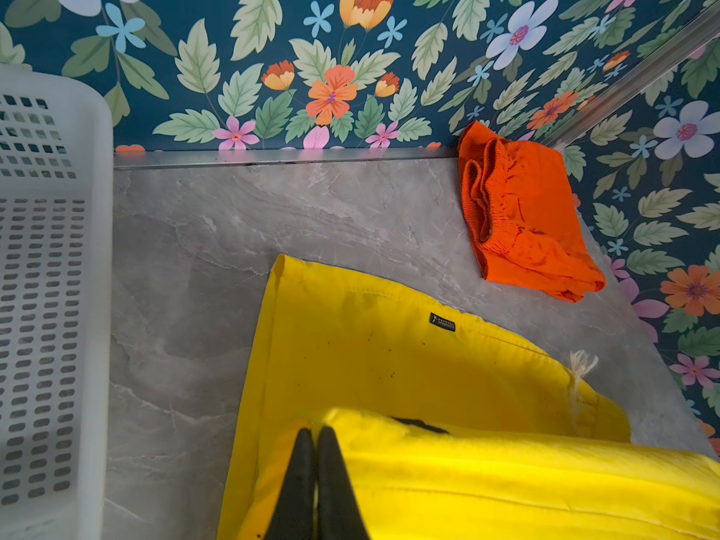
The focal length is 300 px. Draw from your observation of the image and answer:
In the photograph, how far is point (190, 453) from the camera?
0.848 feet

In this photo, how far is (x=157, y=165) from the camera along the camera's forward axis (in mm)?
343

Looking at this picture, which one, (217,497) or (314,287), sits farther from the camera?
(314,287)

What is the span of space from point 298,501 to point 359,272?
0.341m

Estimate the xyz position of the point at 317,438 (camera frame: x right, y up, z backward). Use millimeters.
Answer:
(-13, -45, -84)

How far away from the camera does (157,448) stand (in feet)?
0.814

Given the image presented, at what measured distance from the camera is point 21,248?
24.5 cm

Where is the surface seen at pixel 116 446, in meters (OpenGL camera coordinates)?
(-0.213, -0.145, -0.235)

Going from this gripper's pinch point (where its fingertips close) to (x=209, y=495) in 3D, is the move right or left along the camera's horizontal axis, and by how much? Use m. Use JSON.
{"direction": "left", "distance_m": 0.123}

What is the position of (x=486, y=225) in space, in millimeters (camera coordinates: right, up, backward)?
(199, 67, -522)

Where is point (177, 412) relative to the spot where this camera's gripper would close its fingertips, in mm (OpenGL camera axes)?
(-160, -75, -172)

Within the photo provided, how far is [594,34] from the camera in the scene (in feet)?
1.685

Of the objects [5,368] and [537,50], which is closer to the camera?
[5,368]

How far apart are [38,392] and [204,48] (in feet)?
1.103

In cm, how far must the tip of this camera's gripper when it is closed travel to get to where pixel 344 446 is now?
7.8

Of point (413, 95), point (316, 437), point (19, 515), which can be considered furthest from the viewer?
point (413, 95)

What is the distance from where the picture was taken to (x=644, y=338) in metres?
0.640

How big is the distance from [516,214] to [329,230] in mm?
356

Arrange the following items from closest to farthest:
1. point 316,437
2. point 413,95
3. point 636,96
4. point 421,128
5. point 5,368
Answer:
point 316,437
point 5,368
point 413,95
point 421,128
point 636,96

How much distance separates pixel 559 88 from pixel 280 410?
69.3cm

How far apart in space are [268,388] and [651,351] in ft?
2.316

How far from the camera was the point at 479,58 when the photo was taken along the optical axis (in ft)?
1.507

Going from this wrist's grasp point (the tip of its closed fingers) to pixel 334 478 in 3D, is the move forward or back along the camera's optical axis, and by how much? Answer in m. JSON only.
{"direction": "back", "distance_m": 0.023}

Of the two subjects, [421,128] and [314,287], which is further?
[421,128]

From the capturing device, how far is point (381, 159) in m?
0.528

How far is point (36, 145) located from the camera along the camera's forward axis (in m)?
0.240

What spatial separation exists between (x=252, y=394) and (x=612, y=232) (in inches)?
31.48
